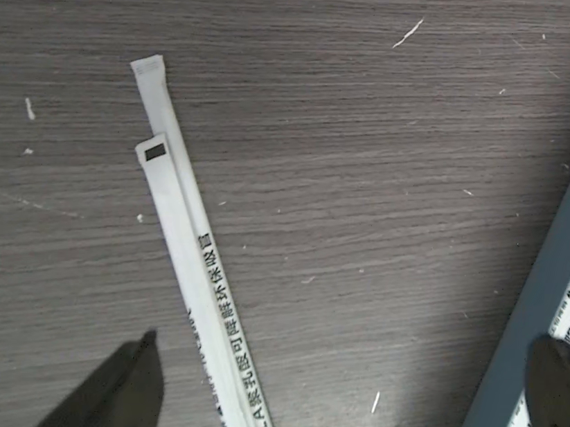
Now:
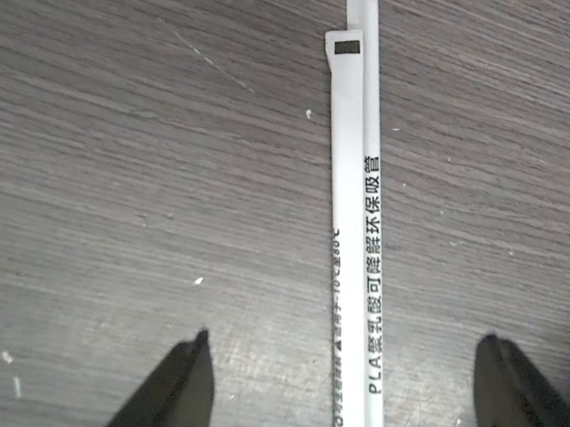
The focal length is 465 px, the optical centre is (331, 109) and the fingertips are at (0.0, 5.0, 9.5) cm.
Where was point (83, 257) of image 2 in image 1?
out of view
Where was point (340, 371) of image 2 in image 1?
out of view
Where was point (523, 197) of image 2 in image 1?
[357, 218]
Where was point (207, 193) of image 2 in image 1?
[66, 319]
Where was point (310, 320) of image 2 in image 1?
[192, 398]
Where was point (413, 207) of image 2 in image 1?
[258, 263]
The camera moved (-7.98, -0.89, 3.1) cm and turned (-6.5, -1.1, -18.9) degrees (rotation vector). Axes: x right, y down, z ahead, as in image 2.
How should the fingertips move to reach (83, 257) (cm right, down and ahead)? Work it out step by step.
In image 1: out of view, so can't triangulate
Depth by eye: about 16.6 cm
Right of the camera: about -8.9 cm
Down from the camera: about 5.0 cm
From the fingertips = (right, down, depth) - fingertips = (-8.9, 5.0, 16.6) - (0.0, 5.0, 9.5) = (-8.9, 0.0, 7.1) cm
Between the fingers? no
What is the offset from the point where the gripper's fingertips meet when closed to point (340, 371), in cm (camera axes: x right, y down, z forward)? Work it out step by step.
In image 1: out of view, so can't triangulate
Depth by eye: about 18.4 cm
Right of the camera: about 0.4 cm
Down from the camera: about 9.7 cm
From the fingertips = (right, down, depth) - fingertips = (0.4, 9.7, 18.4) - (0.0, 5.0, 9.5) = (0.4, 4.7, 8.9) cm
Between the fingers? no
